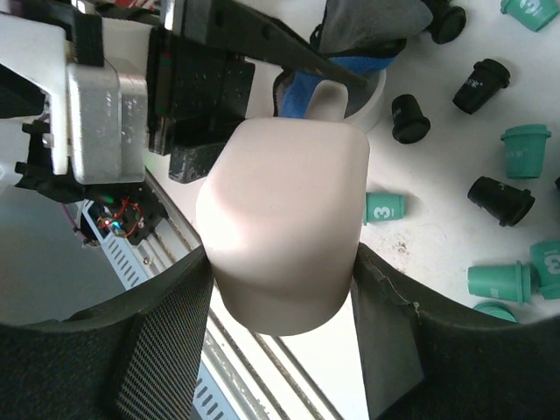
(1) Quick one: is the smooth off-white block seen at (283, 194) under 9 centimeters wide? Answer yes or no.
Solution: Yes.
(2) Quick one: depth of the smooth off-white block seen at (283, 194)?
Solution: 11.3 centimeters, roughly.
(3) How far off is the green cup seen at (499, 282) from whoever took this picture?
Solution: Around 27.6 centimeters.
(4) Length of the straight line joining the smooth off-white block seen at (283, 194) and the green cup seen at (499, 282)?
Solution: approx 24.8 centimeters
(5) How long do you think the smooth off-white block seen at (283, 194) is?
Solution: That's around 8.7 centimeters.
